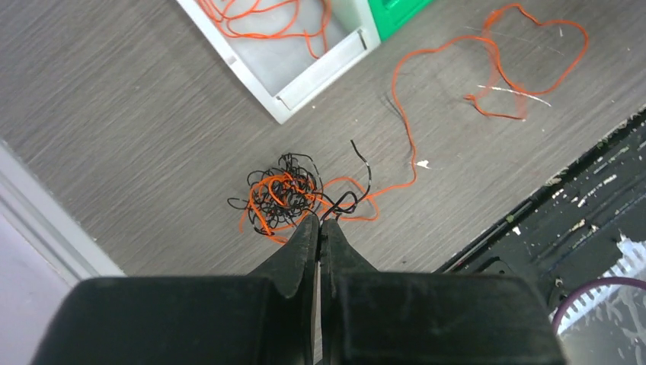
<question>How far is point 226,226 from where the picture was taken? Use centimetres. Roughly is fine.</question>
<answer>Approximately 35 centimetres</answer>
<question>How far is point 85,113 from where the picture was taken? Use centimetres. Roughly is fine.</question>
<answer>Approximately 34 centimetres</answer>
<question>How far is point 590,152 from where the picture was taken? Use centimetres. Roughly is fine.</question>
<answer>Approximately 34 centimetres</answer>
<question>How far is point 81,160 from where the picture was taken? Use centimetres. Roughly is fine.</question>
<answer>Approximately 34 centimetres</answer>
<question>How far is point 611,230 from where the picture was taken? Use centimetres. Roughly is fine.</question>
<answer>Approximately 35 centimetres</answer>
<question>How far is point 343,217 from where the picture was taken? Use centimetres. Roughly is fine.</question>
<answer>Approximately 35 centimetres</answer>
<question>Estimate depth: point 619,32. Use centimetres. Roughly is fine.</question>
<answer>Approximately 33 centimetres</answer>
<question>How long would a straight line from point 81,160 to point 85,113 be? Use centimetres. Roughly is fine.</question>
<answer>Approximately 5 centimetres</answer>
